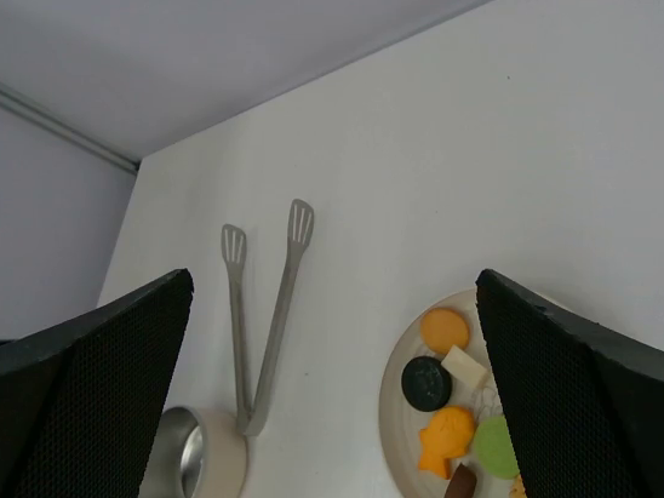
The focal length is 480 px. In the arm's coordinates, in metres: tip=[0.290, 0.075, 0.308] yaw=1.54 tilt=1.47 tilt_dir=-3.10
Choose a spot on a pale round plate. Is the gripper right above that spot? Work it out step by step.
Pale round plate: pixel (400, 423)
Spot straight below the gripper: (565, 415)
Offset right in the image ≈ -0.136 m
Offset up in the image ≈ 0.006 m
Image right, in the arm's axes = (cos(yaw), sin(yaw)) = (cos(1.54), sin(1.54)) = (0.031, 1.000)
Image up, in the arm's axes = (-sin(yaw), cos(yaw)) = (-1.000, 0.031)
Move = offset right × image right + offset up × image up = -0.136 × (0.031, 1.000) + 0.006 × (-1.000, 0.031) = (-0.010, -0.136) m
Target = tip + move = (0.290, 0.075) + (-0.010, -0.136) = (0.280, -0.061) m
Length of the move = √((-0.010)² + (-0.136)²) = 0.136 m
Lined up (within 0.02 m)? 0.136 ≥ 0.02, so no
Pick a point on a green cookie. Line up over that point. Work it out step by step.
Green cookie: pixel (492, 445)
Spot straight below the gripper: (565, 415)
Offset right in the image ≈ -0.055 m
Offset up in the image ≈ -0.018 m
Image right, in the arm's axes = (cos(yaw), sin(yaw)) = (cos(1.54), sin(1.54)) = (0.031, 1.000)
Image up, in the arm's axes = (-sin(yaw), cos(yaw)) = (-1.000, 0.031)
Move = offset right × image right + offset up × image up = -0.055 × (0.031, 1.000) + (-0.018) × (-1.000, 0.031) = (0.016, -0.056) m
Target = tip + move = (0.290, 0.075) + (0.016, -0.056) = (0.306, 0.019) m
Length of the move = √(0.016² + (-0.056)²) = 0.058 m
Lined up before moving (within 0.02 m)? 0.058 ≥ 0.02, so no
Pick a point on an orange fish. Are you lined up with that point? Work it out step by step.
Orange fish: pixel (448, 433)
Spot straight below the gripper: (565, 415)
Offset right in the image ≈ -0.087 m
Offset up in the image ≈ -0.008 m
Image right, in the arm's axes = (cos(yaw), sin(yaw)) = (cos(1.54), sin(1.54)) = (0.031, 1.000)
Image up, in the arm's axes = (-sin(yaw), cos(yaw)) = (-1.000, 0.031)
Move = offset right × image right + offset up × image up = -0.087 × (0.031, 1.000) + (-0.008) × (-1.000, 0.031) = (0.005, -0.087) m
Target = tip + move = (0.290, 0.075) + (0.005, -0.087) = (0.295, -0.012) m
Length of the move = √(0.005² + (-0.087)²) = 0.087 m
Lined up (within 0.02 m)? 0.087 ≥ 0.02, so no
